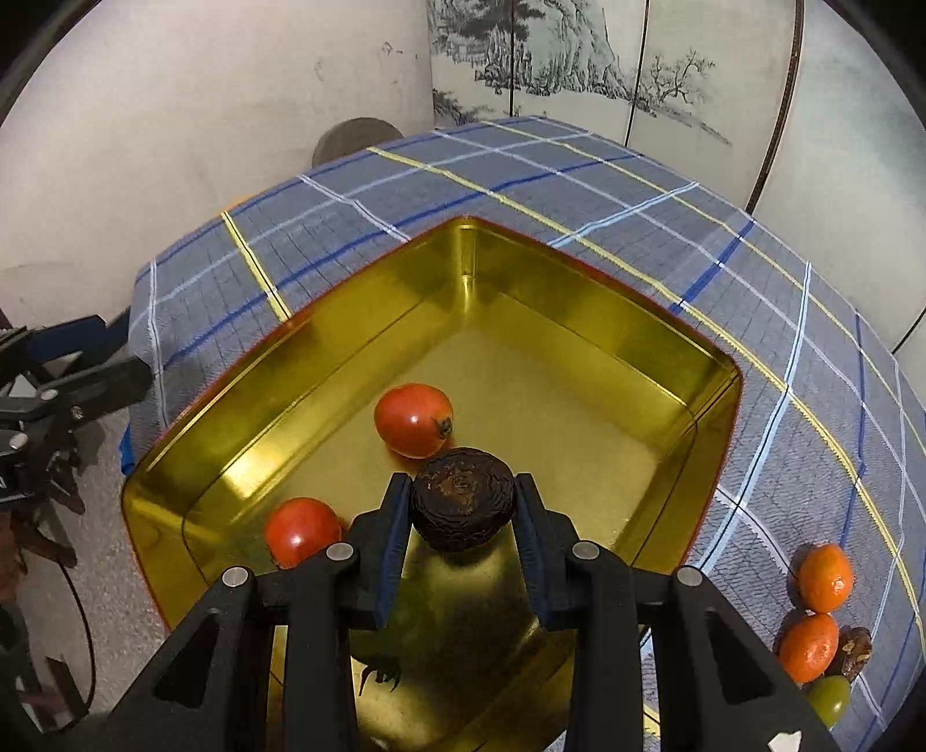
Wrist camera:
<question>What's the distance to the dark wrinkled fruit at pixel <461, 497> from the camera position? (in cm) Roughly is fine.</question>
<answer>10</answer>
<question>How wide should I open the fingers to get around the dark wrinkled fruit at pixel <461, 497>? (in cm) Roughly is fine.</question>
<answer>3</answer>
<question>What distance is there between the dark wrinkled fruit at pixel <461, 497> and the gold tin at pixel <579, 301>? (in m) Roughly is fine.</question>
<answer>0.13</answer>
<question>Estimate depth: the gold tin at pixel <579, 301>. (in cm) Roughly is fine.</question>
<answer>18</answer>
